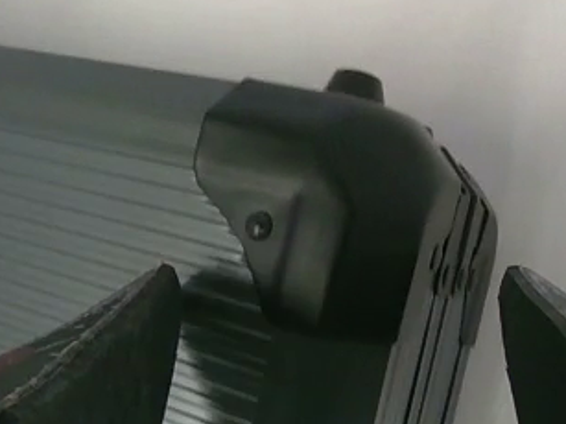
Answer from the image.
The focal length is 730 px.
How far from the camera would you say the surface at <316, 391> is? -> 14.3 centimeters
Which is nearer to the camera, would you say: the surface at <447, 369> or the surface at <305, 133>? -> the surface at <305, 133>
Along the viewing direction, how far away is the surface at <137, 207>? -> 16.4 centimeters
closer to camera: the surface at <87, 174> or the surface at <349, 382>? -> the surface at <349, 382>
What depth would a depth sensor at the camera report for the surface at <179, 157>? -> 16.0 centimeters
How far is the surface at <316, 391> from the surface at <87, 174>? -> 7.3 centimeters
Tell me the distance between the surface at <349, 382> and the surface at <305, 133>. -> 4.9 centimeters
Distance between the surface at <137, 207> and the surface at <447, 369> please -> 9.0 centimeters
